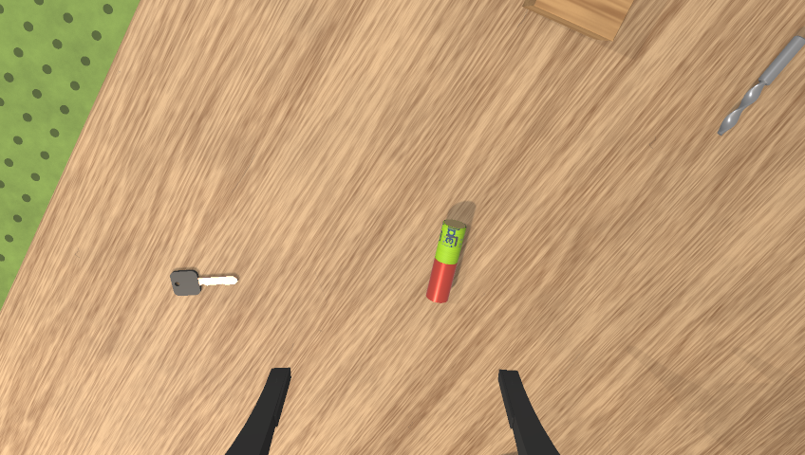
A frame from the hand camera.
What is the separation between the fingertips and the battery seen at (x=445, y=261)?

24 cm

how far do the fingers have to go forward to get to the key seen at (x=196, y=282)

24 cm

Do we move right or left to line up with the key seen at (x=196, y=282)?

Left

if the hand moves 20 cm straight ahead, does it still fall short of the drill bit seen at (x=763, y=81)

Yep

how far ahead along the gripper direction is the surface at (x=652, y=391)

24 cm

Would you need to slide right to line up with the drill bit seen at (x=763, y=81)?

Yep

